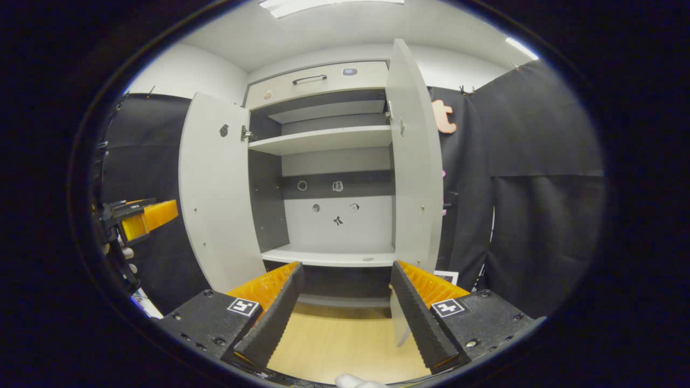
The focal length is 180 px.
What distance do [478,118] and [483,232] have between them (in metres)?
0.91

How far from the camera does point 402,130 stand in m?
0.32

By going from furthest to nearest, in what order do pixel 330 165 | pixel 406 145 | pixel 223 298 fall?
pixel 330 165 > pixel 406 145 > pixel 223 298

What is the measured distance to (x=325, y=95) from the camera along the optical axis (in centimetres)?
46.5

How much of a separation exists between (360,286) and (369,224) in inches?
13.98

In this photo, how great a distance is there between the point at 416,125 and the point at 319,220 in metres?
0.70

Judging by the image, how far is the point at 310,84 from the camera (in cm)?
44.1

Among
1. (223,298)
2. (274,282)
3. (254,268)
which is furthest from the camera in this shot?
(254,268)

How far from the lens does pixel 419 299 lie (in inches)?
3.20

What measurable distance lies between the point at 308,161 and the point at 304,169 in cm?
4.6

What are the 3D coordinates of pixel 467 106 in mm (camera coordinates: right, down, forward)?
(859, -737, 835)

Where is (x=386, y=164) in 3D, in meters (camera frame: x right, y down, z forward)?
(0.173, -0.163, 0.716)

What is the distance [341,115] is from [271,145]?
34.8 cm

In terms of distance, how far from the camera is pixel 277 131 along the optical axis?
707 mm

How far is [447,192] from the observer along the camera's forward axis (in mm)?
916

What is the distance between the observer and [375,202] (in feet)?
2.54

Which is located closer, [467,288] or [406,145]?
[406,145]

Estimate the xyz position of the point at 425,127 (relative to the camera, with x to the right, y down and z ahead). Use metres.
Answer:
(0.102, -0.103, 0.189)

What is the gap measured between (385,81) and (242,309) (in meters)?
0.61

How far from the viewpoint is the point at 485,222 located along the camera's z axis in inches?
35.16

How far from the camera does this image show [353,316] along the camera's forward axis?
64.4cm

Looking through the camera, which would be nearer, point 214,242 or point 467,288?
point 214,242

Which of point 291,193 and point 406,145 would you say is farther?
point 291,193
